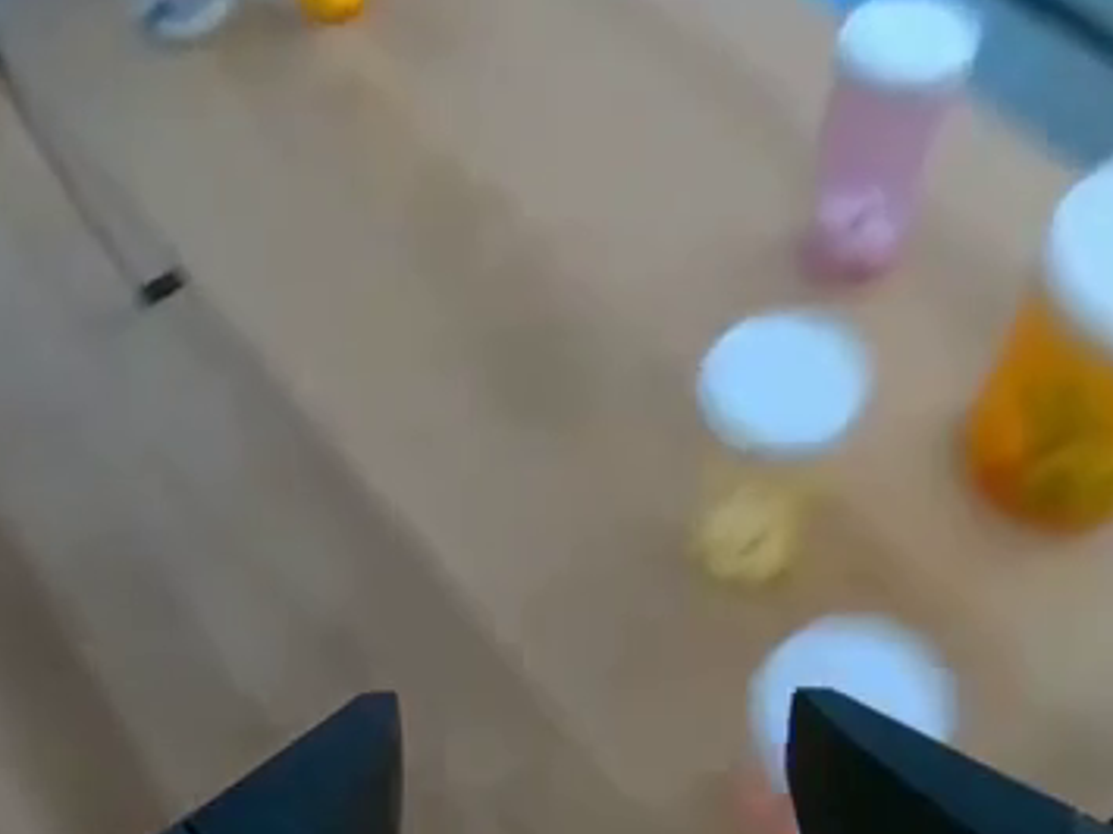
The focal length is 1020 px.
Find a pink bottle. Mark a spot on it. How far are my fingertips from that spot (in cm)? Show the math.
Where the fingertips would meet: at (616, 730), depth ≈ 10.9 cm
Pink bottle: at (882, 133), depth ≈ 21.0 cm
Forward = object depth - fingertip depth = 21.0 - 10.9 = 10.1 cm
Right of the fingertips ≈ 6.5 cm
Down from the fingertips ≈ -10.6 cm
Total distance = √(forward² + right² + down²) = √(10.1² + 6.5² + (-10.6)²) = 16.0 cm
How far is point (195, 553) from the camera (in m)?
0.405
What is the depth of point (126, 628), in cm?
39.4
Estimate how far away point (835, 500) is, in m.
0.227
